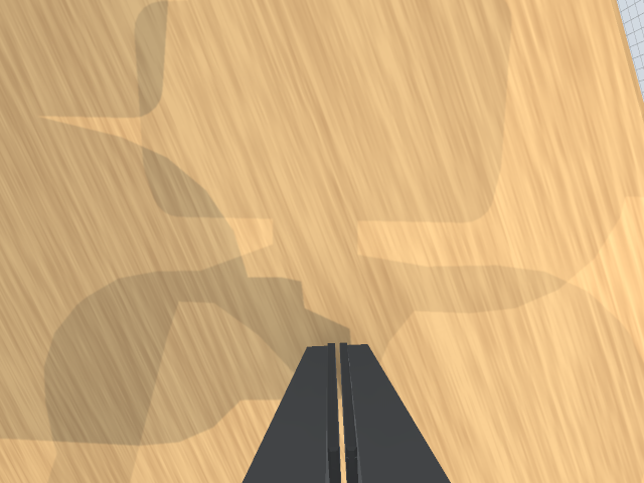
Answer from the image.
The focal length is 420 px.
Q: is the spot at (336, 144) closer than 160 millimetres to the camera
(yes/no)
A: yes
Q: is the spot at (141, 273) closer than 50 millimetres to the camera
(yes/no)
A: no
Q: is the spot at (95, 419) closer than 40 millimetres to the camera
(yes/no)
A: no
Q: is the spot at (219, 43) closer than 100 millimetres to the camera
(yes/no)
A: yes
Q: is the spot at (360, 152) closer than 180 millimetres to the camera
(yes/no)
A: yes
Q: is the spot at (158, 233) closer than 70 millimetres to the camera
(yes/no)
A: no
Q: depth of the spot at (267, 361)
A: 94 millimetres
